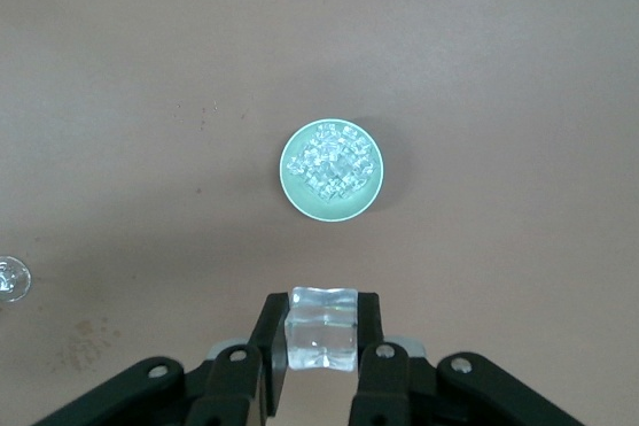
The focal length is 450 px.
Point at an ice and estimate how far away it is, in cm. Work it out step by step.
Location: (321, 317)
Edges: (320, 367), (322, 290)
Span in the image = √((322 − 320)² + (367 − 290)²) = 77 px
Real span ≈ 2.4 cm
Depth = focal length × real span / span in the image = 450 × 2.4 / 77 = 14.0 cm
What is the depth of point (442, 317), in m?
0.65
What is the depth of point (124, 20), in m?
0.61
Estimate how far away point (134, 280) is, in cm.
65.3
